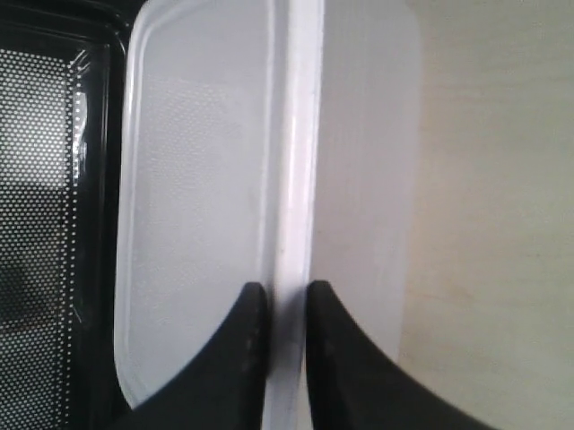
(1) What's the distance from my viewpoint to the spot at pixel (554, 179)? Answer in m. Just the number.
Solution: 0.12
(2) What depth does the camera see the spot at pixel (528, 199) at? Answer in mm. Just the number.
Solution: 130
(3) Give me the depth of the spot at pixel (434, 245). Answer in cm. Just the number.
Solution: 15
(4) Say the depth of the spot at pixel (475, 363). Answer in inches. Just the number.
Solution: 6
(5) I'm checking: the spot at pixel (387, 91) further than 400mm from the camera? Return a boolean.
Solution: False
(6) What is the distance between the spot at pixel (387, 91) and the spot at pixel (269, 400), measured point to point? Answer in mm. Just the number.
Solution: 120
